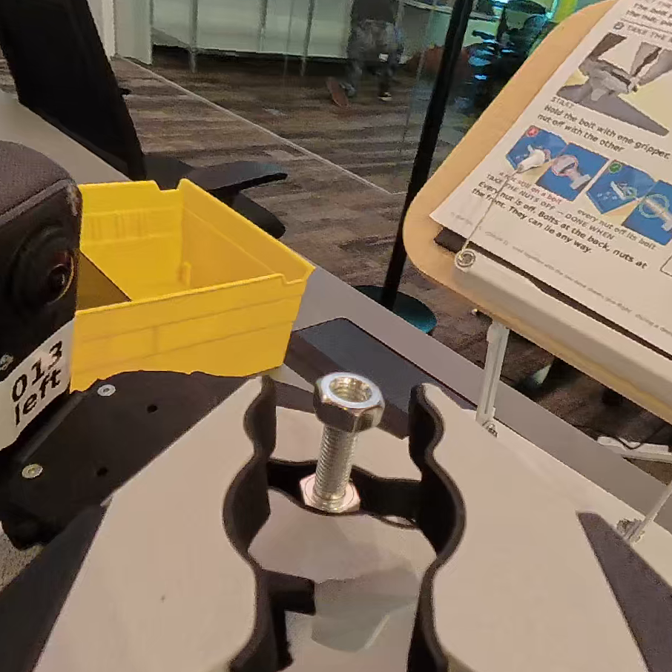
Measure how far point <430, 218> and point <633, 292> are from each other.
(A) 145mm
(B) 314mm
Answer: (A)
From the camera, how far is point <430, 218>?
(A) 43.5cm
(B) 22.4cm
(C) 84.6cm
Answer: (A)
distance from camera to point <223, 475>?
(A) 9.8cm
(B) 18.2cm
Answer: (A)
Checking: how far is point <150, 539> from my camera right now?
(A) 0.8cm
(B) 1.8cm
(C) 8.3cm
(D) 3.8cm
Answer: (C)
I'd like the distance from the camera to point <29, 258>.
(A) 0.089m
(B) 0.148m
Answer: (B)
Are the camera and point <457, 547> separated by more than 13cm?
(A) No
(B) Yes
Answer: (A)
